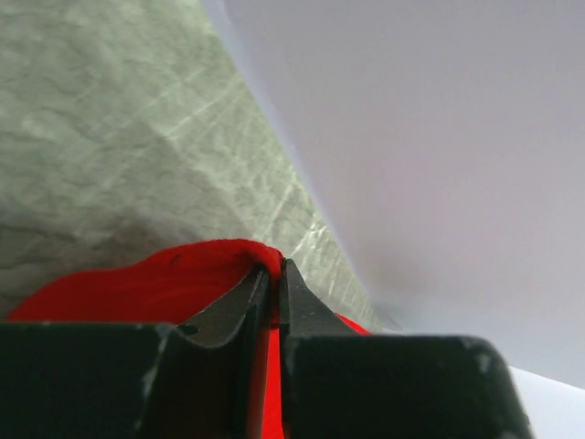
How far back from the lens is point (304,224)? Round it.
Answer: Point (304,224) sits about 0.34 m away.
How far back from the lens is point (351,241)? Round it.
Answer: Point (351,241) sits about 0.44 m away.
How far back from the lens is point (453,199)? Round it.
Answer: Point (453,199) sits about 0.27 m away.
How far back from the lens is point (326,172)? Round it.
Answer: Point (326,172) sits about 0.31 m away.
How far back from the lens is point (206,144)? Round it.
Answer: Point (206,144) sits about 0.20 m away.
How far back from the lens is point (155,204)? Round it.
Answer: Point (155,204) sits about 0.18 m away.
